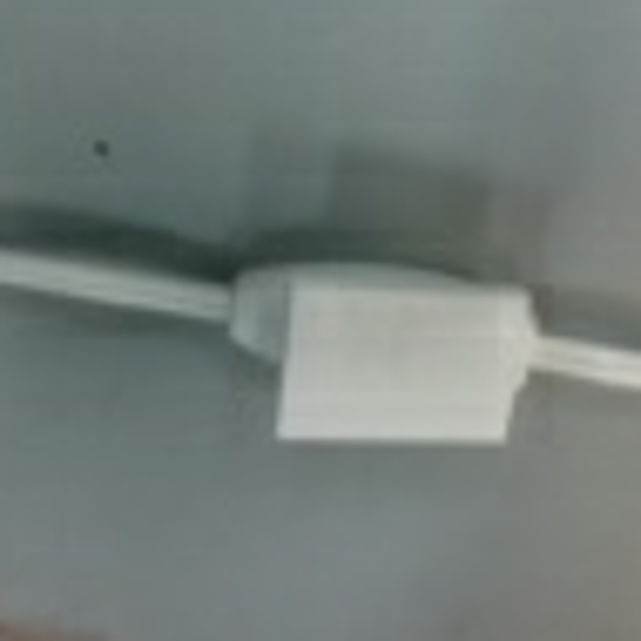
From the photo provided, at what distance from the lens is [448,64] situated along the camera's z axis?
18.8 centimetres

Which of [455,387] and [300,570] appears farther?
[300,570]

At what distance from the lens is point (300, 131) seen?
19.4 centimetres

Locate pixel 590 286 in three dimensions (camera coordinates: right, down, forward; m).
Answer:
(0.054, -0.007, 0.203)

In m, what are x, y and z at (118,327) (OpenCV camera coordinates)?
(-0.042, 0.001, 0.211)

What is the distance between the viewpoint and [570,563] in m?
0.227

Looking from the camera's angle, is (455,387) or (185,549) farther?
(185,549)

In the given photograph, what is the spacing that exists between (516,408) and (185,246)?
0.251 ft

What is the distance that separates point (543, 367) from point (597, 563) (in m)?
0.056

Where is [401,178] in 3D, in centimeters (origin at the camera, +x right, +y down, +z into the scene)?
(1.6, -2.7, 19.6)

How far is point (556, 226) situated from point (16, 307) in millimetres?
109

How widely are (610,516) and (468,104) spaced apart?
0.314 ft

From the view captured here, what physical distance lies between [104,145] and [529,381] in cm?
9.8

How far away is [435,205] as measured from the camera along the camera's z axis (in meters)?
0.198

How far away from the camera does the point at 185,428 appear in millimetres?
219

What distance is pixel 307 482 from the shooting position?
22.3 centimetres

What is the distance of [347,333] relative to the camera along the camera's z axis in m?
0.180

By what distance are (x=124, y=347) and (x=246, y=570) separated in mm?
60

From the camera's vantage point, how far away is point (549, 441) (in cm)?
21.6

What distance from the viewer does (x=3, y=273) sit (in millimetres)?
199
